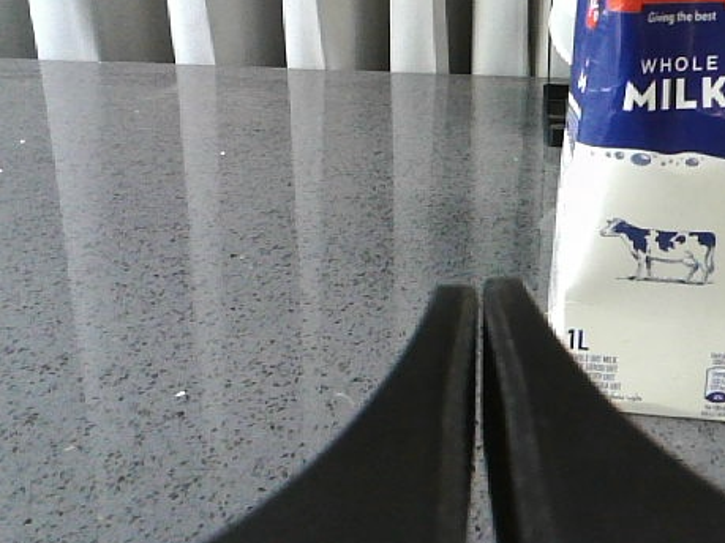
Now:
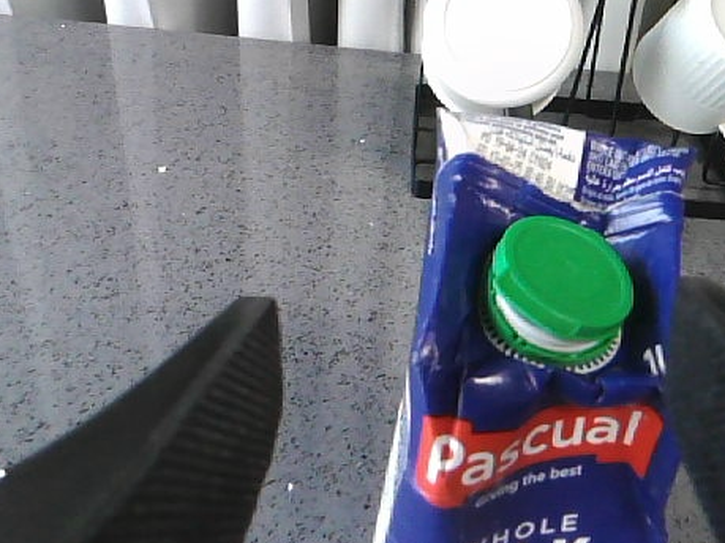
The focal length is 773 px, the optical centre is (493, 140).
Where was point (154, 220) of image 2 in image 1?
[341, 158]
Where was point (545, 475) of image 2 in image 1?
[692, 17]
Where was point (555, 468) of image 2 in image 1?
[698, 11]
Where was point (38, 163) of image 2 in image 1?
[248, 133]
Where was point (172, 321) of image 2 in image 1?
[365, 204]
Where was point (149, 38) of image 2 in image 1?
[321, 73]
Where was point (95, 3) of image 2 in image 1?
[278, 57]
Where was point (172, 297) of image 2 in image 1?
[363, 193]
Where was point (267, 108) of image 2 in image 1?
[420, 104]
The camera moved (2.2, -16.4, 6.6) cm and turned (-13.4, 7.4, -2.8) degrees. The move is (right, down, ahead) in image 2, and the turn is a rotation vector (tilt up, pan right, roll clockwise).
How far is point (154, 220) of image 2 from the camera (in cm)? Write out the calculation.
Same point in image 1: (341, 158)
Lens distortion: small
With the camera's turn undone = (341, 158) rotated by (13.4, -7.4, 2.8) degrees = (232, -39)
Parallax in y = -39 - 220 = -259 px
Pixels from centre = -39 - 140 = -179 px
Depth = (focal length * move down - pixels from centre * move ahead) / parallax = (773 * (-16.4) - (-179) * 6.6) / (-259) = (-12677.2 - (-1181.4)) / (-259) = -11495.8 / (-259) = 44.4 cm
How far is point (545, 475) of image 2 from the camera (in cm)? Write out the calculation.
Same point in image 1: (692, 17)
Lens distortion: small
With the camera's turn undone = (692, 17) rotated by (13.4, -7.4, 2.8) degrees = (608, -165)
Parallax in y = -165 - 475 = -640 px
Pixels from centre = -165 - 140 = -305 px
Depth = (focal length * move down - pixels from centre * move ahead) / parallax = (773 * (-16.4) - (-305) * 6.6) / (-640) = (-12677.2 - (-2013)) / (-640) = -10664.2 / (-640) = 16.7 cm
